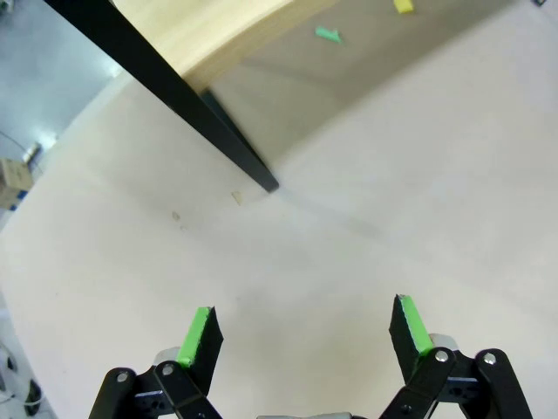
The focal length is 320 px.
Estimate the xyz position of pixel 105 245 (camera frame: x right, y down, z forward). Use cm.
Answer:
(-18.0, 3.2, 29.1)

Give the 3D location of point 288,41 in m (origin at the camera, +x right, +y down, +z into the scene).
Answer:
(0.009, -0.171, 0.281)

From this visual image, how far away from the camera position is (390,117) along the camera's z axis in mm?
251

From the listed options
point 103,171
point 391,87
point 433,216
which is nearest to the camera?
point 433,216

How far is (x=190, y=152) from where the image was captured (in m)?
0.283

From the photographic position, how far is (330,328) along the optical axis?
0.782 ft

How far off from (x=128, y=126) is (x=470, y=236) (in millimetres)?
347

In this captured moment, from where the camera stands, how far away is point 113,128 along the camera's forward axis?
1.016 ft

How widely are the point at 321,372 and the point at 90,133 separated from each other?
13.79 inches

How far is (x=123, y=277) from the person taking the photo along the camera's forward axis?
0.924ft

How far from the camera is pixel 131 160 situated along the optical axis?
0.298m

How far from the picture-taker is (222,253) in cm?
26.4

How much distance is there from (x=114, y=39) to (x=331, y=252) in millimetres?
211

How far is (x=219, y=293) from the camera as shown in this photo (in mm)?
260

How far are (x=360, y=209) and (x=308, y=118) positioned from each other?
0.297 ft

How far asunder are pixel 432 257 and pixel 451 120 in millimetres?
120

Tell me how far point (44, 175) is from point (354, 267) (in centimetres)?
38.4

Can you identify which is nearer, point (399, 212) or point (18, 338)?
point (399, 212)

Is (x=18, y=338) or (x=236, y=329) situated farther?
(x=18, y=338)

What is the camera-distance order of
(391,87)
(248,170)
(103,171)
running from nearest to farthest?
(248,170), (391,87), (103,171)

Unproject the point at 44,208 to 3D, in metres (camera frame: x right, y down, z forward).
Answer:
(-0.297, -0.008, 0.320)

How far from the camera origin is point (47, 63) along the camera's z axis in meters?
1.016

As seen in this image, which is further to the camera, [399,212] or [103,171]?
[103,171]
